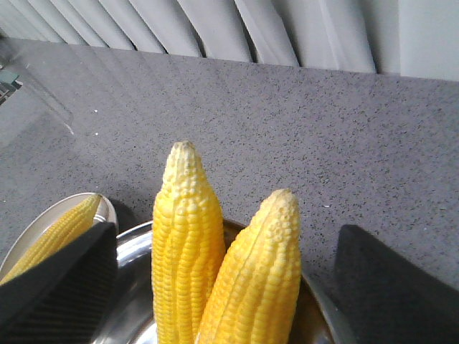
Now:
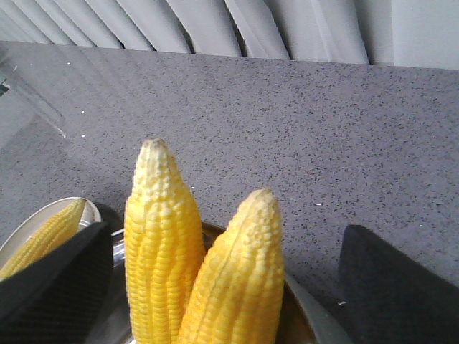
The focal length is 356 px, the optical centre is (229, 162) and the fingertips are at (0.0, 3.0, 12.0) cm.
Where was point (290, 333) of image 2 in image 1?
[305, 321]
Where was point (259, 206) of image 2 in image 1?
[281, 204]
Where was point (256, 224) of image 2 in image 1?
[277, 220]
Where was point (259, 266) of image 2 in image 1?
[279, 259]
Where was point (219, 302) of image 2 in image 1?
[243, 290]
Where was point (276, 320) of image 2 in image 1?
[293, 309]
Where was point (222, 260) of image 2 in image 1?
[246, 252]
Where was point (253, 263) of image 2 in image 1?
[274, 256]
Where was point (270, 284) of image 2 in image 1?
[289, 274]
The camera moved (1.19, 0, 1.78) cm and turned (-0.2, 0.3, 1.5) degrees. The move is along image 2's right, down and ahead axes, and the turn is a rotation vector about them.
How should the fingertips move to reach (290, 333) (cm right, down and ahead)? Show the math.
Same point in image 1: (305, 321)
Lens distortion: small
With the camera's turn undone = (305, 321) rotated by (0.2, -0.3, -1.5) degrees = (307, 317)
Disparity in x = 307 - 290 = 17 px
Pixels from centre = 307 - 229 = 78 px
Depth = (focal length × move right - pixels from centre × move ahead) / disparity = (356 × 1.19 - 78 × 1.78) / 17 = (423.64 - 138.84) / 17 = 284.8 / 17 = 16.8 cm
Right of the camera = (x - centre x) × depth / focal length = (290 - 229) × 16.8 / 356 = 2.9 cm
Down from the camera = (y - centre y) × depth / focal length = (333 - 162) × 16.8 / 356 = 8.1 cm
From the fingertips = (right, down, depth) - fingertips = (2.9, 8.1, 16.8) - (0.0, 3.0, 12.0) = (2.9, 5.1, 4.8) cm
Is that point where the fingertips would close? no
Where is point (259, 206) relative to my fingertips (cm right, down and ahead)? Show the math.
Same point in image 1: (281, 204)
Lens distortion: small
With the camera's turn undone = (281, 204) rotated by (0.2, -0.3, -1.5) degrees = (280, 201)
Disparity in x = 280 - 259 = 21 px
Pixels from centre = 280 - 229 = 51 px
Depth = (focal length × move right - pixels from centre × move ahead) / disparity = (356 × 1.19 - 51 × 1.78) / 21 = (423.64 - 90.78) / 21 = 332.86 / 21 = 15.9 cm
Right of the camera = (x - centre x) × depth / focal length = (259 - 229) × 15.9 / 356 = 1.3 cm
Down from the camera = (y - centre y) × depth / focal length = (206 - 162) × 15.9 / 356 = 2.0 cm
From the fingertips = (right, down, depth) - fingertips = (1.3, 2.0, 15.9) - (0.0, 3.0, 12.0) = (1.3, -1.0, 3.9) cm
Is that point where the fingertips would close? no
